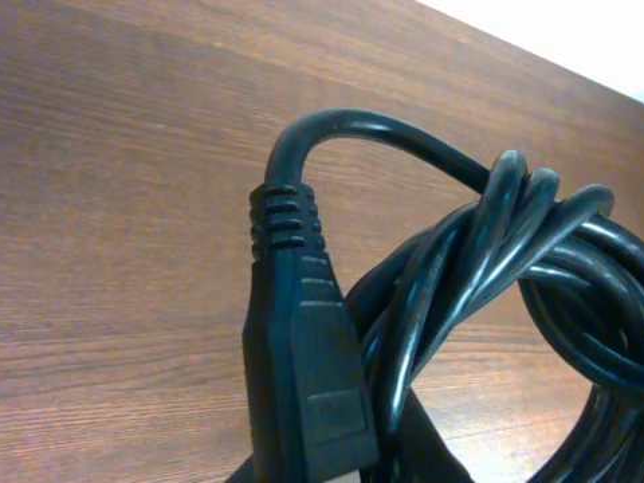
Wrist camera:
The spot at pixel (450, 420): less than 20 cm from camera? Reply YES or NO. NO
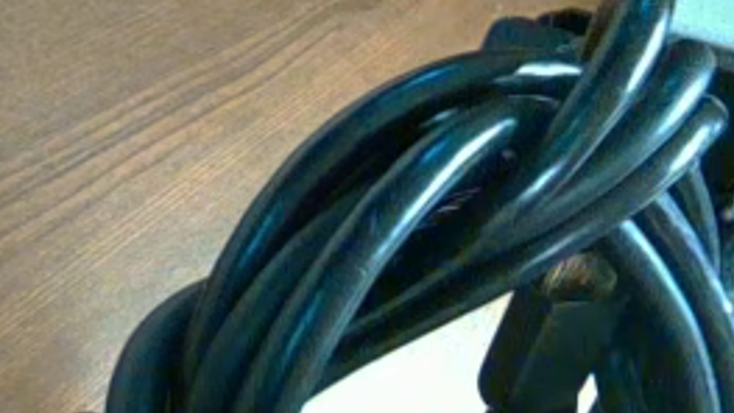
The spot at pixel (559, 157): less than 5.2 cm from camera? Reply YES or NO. NO
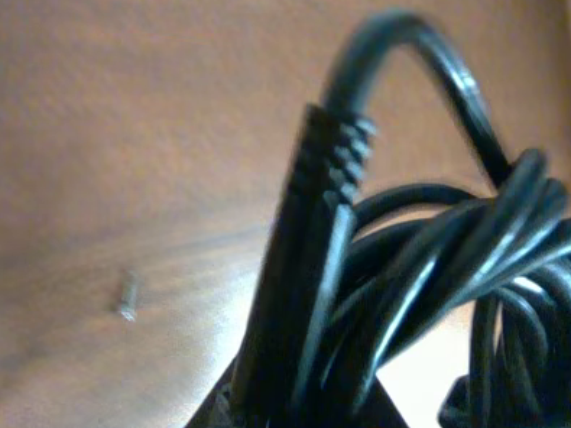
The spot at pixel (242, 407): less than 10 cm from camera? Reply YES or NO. YES
